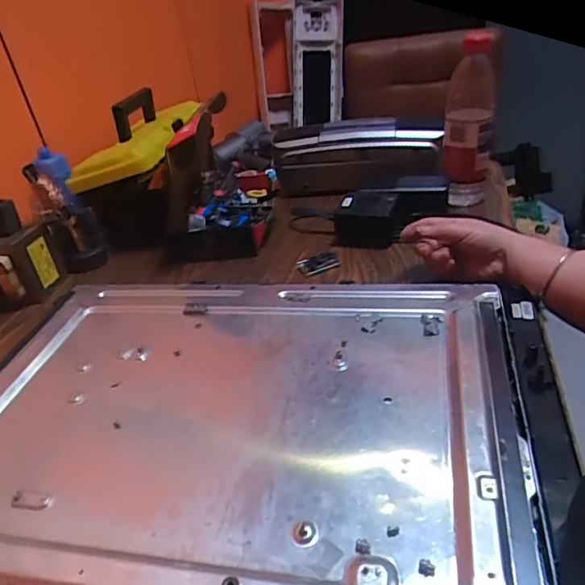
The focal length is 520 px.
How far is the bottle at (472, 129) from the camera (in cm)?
71.5
